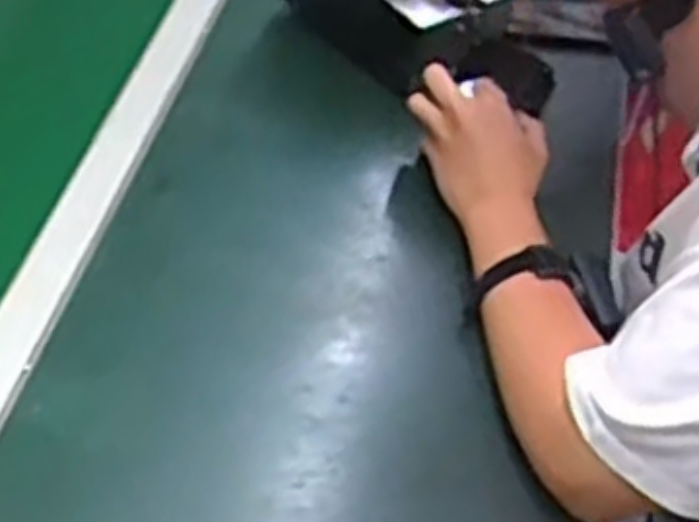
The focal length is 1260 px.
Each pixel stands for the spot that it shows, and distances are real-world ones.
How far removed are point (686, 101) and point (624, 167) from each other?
0.282 feet

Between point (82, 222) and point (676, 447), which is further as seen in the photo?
point (82, 222)

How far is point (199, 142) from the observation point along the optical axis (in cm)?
108.7

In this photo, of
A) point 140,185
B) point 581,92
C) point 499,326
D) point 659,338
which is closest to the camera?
point 659,338

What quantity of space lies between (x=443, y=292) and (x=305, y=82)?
1.018 ft

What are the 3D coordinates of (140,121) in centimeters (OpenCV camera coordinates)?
(-18.0, -12.1, 108.0)

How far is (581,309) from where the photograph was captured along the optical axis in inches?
36.51

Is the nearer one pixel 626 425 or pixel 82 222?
pixel 626 425

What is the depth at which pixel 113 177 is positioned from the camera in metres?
1.035

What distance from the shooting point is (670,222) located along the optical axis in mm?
886

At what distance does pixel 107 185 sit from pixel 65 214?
4.5cm

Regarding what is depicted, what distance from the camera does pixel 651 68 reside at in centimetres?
112.5

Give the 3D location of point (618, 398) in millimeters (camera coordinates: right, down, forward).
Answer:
(160, 83, 764)

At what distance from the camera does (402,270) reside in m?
1.017

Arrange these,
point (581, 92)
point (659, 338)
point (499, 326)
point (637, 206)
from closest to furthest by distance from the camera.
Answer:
point (659, 338)
point (499, 326)
point (637, 206)
point (581, 92)

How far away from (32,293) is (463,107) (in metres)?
0.378

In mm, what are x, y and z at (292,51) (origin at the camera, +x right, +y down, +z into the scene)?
(-56, -203, 1228)

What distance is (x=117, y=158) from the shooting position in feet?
3.442

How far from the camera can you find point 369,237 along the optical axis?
1.062m

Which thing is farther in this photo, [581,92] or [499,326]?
[581,92]

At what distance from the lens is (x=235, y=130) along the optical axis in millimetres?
1110

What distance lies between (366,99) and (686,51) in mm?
294

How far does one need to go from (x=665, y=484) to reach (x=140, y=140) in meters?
0.527
